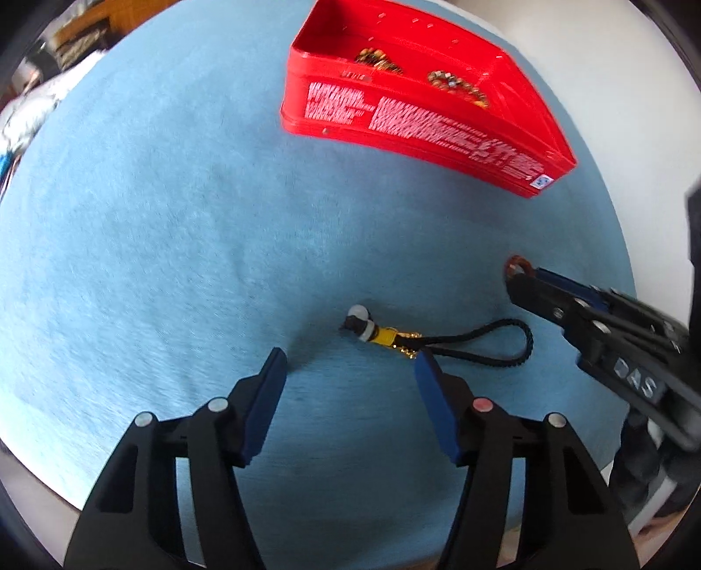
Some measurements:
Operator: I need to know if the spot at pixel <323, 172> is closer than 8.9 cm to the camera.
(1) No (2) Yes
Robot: (1)
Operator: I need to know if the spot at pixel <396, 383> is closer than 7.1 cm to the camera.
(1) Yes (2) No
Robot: (2)
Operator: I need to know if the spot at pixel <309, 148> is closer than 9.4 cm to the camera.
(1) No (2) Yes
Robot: (1)
